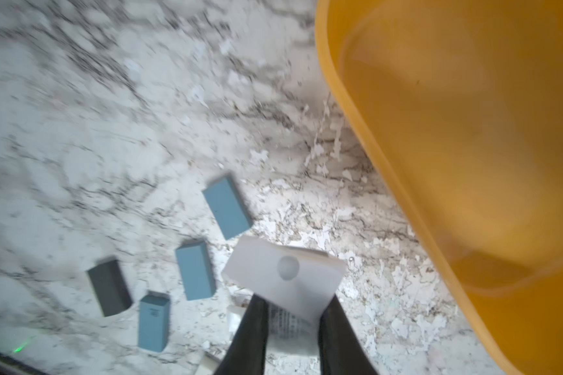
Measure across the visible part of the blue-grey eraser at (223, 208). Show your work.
True size ≈ 2.6 cm
Opposite edges: (214, 214), (241, 200)
Apparent size = √((241 − 214)² + (214 − 200)²) = 30 px
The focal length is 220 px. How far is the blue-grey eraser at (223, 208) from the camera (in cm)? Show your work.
Depth = focal length × true size / apparent size = 220 × 2.6 / 30 = 19.1 cm
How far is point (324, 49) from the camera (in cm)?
10.3
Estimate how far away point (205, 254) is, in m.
0.189
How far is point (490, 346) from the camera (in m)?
0.109
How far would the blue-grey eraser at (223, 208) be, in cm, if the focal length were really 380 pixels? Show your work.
Depth = focal length × true size / apparent size = 380 × 2.6 / 30 = 32.9 cm
